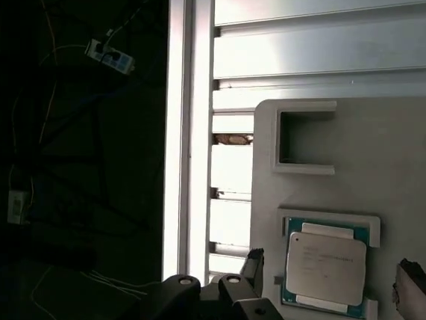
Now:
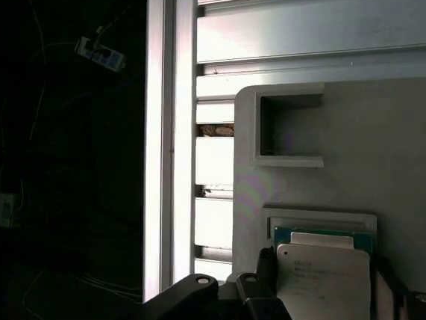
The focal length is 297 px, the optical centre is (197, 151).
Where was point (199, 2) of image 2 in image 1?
[216, 24]
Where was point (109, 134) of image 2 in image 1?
[117, 135]
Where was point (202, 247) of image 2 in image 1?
[215, 244]
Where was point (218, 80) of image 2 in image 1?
[233, 94]
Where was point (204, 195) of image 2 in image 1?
[217, 197]
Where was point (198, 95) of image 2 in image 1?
[214, 107]
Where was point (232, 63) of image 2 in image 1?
[245, 79]
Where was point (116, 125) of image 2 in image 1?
[124, 126]
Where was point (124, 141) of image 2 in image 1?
[132, 142]
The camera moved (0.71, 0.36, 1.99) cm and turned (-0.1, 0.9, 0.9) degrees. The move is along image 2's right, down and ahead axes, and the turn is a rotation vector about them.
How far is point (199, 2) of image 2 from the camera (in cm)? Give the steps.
Match in image 1: (216, 24)
Lens distortion: small
Without the rotation = (216, 24) rotated by (0.1, -0.9, -0.9) degrees = (209, 23)
Parallax in y = 23 − 2 = 21 px
Pixels from centre = 23 − 151 = -128 px
Depth = (focal length × move down − pixels from centre × move ahead) / parallax = (297 × 0.36 − (-128) × 1.99) / 21 = (106.92 − (-254.72)) / 21 = 361.64 / 21 = 17.2 cm
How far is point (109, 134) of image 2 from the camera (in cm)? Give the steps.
Match in image 1: (117, 135)
Lens distortion: small
Without the rotation = (117, 135) rotated by (0.1, -0.9, -0.9) degrees = (112, 136)
Parallax in x = 112 − 109 = 3 px, too small to triangulate
Depth ≈ 112.1 cm
